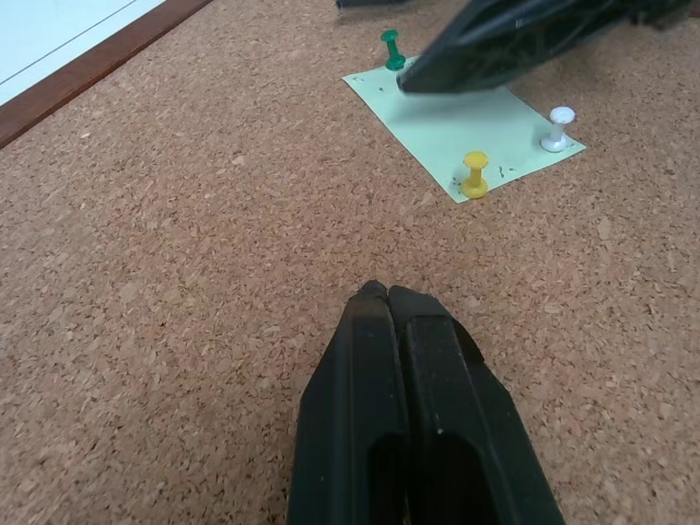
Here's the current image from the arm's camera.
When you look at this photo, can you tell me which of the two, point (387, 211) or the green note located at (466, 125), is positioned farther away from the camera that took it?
The green note located at (466, 125), by depth.
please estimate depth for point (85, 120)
Around 6.1 inches.
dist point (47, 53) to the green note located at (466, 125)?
Just about 7.9 inches.
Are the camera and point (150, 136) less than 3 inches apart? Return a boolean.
False
